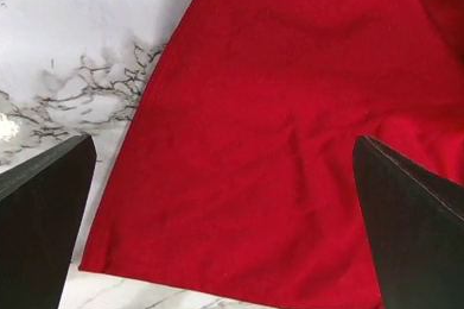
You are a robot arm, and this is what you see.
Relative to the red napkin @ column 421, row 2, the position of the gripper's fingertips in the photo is lower.
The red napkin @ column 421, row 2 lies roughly 15.3cm from the fingertips.
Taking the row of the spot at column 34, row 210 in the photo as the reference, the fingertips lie above it.
